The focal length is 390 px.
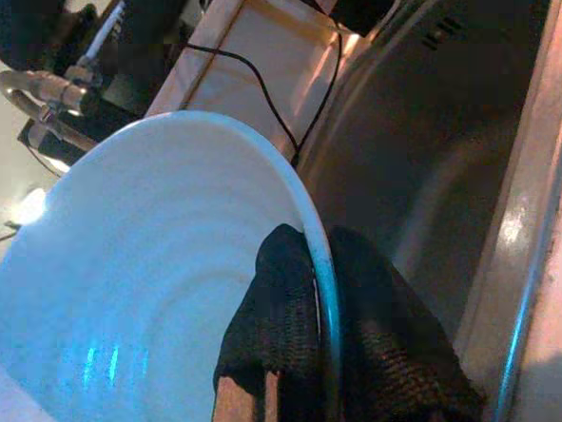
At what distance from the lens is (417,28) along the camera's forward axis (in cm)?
38.8

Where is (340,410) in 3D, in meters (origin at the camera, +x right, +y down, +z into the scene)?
(0.010, 0.034, 0.065)

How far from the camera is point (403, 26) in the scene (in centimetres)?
40.5

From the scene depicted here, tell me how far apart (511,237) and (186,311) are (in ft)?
0.418

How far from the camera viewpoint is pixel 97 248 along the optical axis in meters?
0.171

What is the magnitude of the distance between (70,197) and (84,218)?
0.035 feet

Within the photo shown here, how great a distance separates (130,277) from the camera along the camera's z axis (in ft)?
0.562

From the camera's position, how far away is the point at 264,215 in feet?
0.417

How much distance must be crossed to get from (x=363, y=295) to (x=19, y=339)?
162 millimetres

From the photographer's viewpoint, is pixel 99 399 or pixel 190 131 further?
pixel 99 399

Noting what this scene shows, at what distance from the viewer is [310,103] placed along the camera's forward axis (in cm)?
61.1

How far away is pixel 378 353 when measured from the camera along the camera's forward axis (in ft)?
0.196

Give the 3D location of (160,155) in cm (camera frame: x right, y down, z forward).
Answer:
(-4.5, -2.0, 14.2)

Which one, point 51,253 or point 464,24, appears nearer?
point 51,253

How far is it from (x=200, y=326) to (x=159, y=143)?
0.073m

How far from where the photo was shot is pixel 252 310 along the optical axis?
0.069m

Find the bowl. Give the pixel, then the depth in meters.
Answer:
(152, 296), 0.168 meters

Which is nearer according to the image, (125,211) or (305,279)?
(305,279)
